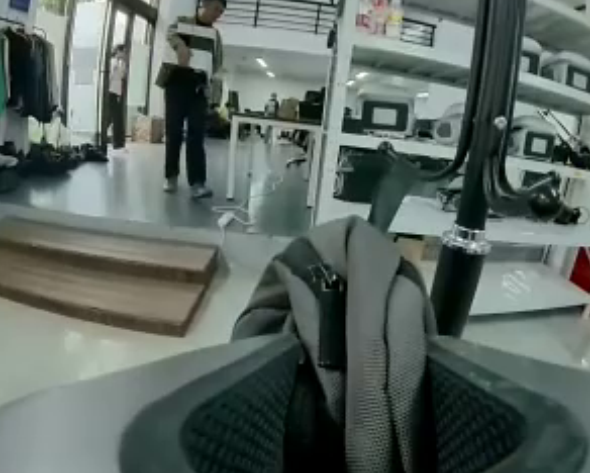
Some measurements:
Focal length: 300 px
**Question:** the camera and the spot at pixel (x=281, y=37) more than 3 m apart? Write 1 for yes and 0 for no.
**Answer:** 1

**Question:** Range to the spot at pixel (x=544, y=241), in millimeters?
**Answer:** Maybe 1386 mm.

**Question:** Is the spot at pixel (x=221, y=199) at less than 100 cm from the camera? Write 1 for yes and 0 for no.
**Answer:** 0

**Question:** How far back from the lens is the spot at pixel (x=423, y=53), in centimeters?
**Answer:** About 104.7 cm.

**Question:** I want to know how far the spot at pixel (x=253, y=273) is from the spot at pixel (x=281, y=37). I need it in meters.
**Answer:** About 6.375 m.

